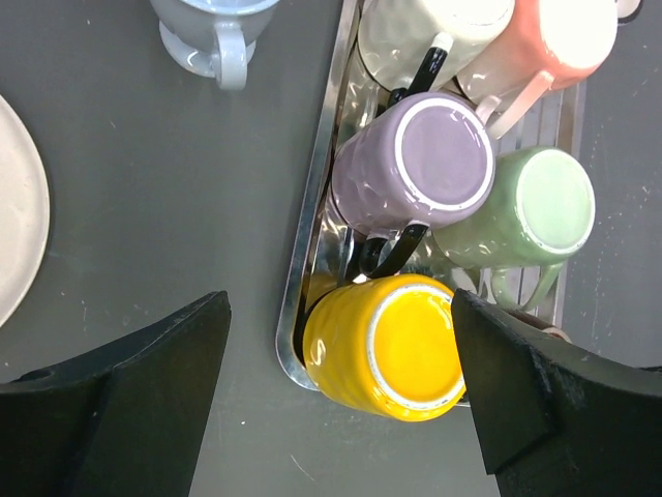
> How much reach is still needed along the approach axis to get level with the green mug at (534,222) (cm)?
10.2 cm
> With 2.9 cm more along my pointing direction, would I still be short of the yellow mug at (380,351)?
no
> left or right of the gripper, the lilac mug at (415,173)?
right
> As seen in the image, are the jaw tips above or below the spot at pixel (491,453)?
above
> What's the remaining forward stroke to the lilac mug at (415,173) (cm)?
10.6 cm
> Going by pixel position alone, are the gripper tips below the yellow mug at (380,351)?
no
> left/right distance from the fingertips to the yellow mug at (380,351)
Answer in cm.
right: 2.2 cm
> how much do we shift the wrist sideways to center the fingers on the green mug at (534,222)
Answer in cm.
right: 12.7 cm
